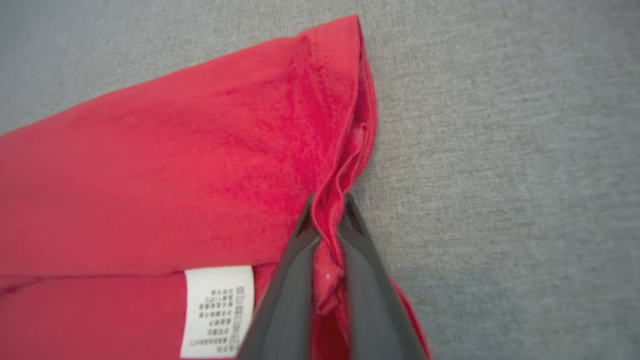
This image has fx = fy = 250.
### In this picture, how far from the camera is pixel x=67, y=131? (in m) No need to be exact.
The camera is 0.13 m from pixel x=67, y=131.

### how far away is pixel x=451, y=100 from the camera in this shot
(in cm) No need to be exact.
Its depth is about 9 cm.

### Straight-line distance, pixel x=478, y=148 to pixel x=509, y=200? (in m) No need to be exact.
They're about 0.02 m apart.

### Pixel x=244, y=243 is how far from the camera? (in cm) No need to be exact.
It's about 10 cm away.

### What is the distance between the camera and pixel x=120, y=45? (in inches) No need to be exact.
Roughly 6 in.

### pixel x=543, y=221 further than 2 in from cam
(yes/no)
Yes

